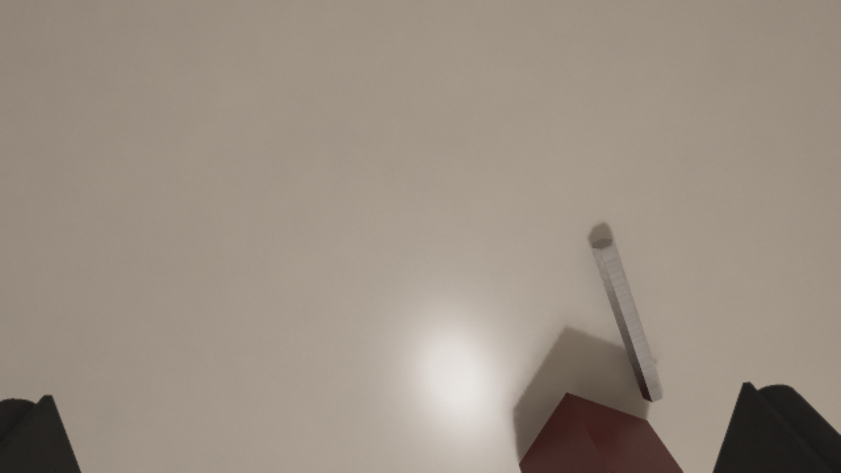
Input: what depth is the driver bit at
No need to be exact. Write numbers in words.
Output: Nineteen centimetres
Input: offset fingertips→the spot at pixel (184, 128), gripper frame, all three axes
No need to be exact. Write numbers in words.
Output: Left by seven centimetres, up by three centimetres, forward by ten centimetres
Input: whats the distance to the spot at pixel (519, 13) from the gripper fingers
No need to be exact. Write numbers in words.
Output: Thirteen centimetres
